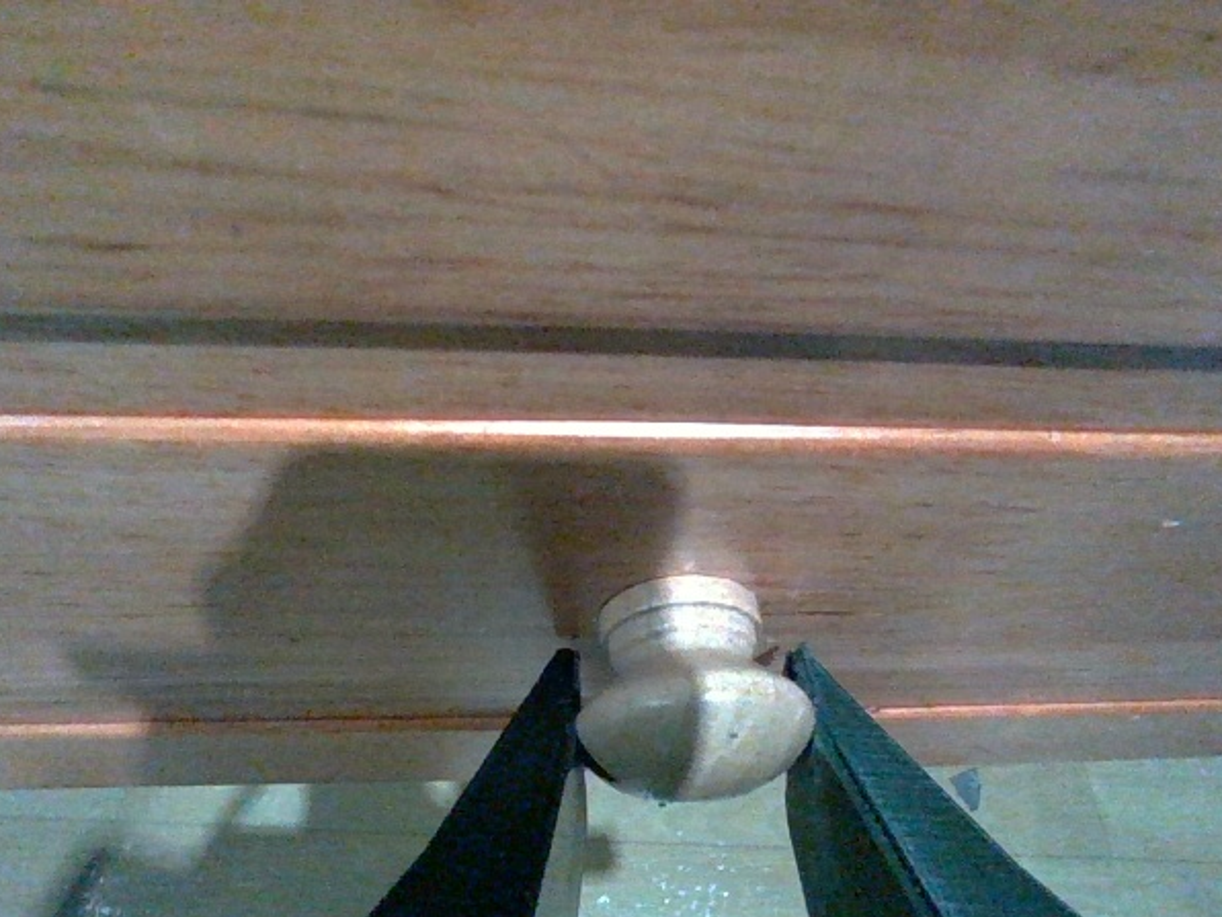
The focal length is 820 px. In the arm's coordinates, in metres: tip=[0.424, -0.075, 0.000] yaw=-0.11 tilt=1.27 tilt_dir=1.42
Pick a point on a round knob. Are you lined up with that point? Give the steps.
Round knob: at (694, 723)
Where the gripper would land if lowered vertically: (679, 676)
Error right in the image ~ -0.004 m
Error up in the image ~ -0.018 m
Image right, in the arm's axes = (cos(yaw), sin(yaw)) = (cos(-0.11), sin(-0.11)) = (0.994, -0.110)
Image up, in the arm's axes = (-sin(yaw), cos(yaw)) = (0.110, 0.994)
Move = error right * image right + error up * image up = -0.004 * (0.994, -0.110) + (-0.018) * (0.110, 0.994) = (-0.006, -0.017) m
New position = tip + move = (0.424, -0.075) + (-0.006, -0.017) = (0.418, -0.092) m
Distance to move = sqrt((-0.006)**2 + (-0.017)**2) = 0.018 m
Lined up (within 0.02 m)? 0.018 < 0.02, so yes
